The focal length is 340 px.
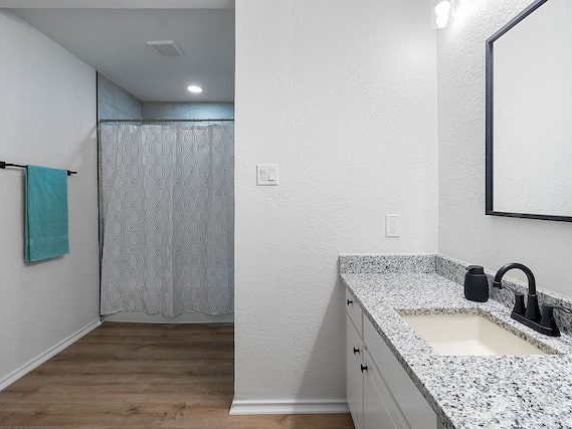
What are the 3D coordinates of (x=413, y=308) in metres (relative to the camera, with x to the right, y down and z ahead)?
(0.45, 0.34, 1.20)

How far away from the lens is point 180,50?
291 centimetres

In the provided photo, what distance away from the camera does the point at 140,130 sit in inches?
124

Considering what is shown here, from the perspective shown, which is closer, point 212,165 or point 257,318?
point 257,318

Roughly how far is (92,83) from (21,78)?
3.08ft

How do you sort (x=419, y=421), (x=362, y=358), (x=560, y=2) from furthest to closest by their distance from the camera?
(x=362, y=358)
(x=560, y=2)
(x=419, y=421)

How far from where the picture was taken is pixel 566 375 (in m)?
0.74

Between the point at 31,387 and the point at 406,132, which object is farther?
the point at 31,387

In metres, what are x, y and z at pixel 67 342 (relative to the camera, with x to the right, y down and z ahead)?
(-1.80, 1.05, 2.80)

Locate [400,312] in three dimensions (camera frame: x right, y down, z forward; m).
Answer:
(0.41, 0.35, 1.20)

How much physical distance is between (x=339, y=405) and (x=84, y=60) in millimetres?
3465

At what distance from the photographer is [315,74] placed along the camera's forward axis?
1821mm

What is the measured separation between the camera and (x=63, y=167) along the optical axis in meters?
2.80

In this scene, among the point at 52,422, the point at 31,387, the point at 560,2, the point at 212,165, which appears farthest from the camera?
the point at 212,165

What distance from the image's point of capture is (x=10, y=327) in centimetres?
224

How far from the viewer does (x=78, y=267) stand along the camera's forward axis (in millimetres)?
2983

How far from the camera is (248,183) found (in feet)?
6.01

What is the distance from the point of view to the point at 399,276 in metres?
1.72

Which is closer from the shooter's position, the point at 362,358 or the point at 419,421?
the point at 419,421

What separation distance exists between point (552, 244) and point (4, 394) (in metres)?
2.94

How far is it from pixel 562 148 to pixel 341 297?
119cm

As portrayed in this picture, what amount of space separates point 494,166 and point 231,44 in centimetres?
229

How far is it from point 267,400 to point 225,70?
9.57 ft
